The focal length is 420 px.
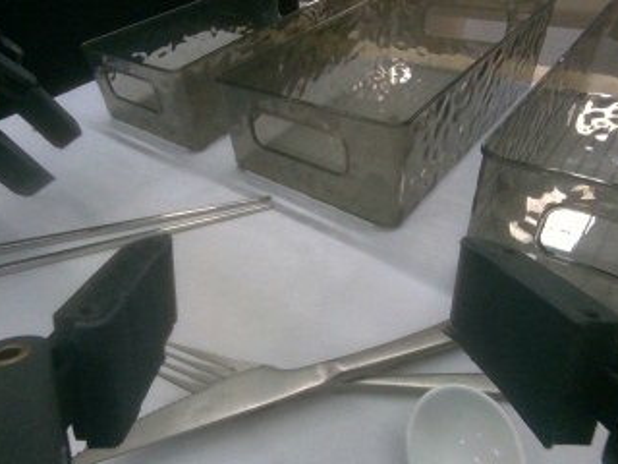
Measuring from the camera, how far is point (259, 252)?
0.898ft

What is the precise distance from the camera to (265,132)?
30.2 cm

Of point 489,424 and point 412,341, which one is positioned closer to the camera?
point 489,424

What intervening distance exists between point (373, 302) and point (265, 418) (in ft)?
0.28

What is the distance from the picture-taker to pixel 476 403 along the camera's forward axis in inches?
6.73

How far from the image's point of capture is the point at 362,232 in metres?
0.28

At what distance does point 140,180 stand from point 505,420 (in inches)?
12.07

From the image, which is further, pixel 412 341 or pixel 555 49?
pixel 555 49

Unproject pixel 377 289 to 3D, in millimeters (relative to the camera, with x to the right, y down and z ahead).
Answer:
(39, 33, 245)

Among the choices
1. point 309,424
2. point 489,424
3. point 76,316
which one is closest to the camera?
point 76,316

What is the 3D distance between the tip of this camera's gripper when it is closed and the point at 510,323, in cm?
5.0

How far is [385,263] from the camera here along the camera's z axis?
25.9 centimetres

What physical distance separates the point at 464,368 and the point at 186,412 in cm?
13.1

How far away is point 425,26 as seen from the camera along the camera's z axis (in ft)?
1.48

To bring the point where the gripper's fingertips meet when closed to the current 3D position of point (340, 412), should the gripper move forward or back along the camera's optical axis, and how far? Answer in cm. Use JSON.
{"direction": "forward", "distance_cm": 8.0}

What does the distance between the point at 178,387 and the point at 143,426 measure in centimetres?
3.1

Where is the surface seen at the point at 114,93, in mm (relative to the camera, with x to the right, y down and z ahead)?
(-192, -137, 400)

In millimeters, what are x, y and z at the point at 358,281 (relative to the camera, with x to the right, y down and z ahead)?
(28, 29, 250)

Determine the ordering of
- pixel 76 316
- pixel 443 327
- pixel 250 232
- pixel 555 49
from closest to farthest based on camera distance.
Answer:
pixel 76 316
pixel 443 327
pixel 250 232
pixel 555 49

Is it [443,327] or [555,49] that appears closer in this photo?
[443,327]

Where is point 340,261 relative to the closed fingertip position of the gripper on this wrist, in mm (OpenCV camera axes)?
(19, 12, 150)

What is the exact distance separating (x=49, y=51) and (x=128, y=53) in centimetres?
19.3

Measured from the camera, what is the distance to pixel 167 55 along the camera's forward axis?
0.47 meters

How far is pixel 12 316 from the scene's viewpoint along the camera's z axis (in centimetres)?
24.6

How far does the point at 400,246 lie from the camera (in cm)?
26.9

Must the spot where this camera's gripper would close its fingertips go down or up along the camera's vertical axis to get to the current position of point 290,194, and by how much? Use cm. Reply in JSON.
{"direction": "up", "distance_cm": 3.5}
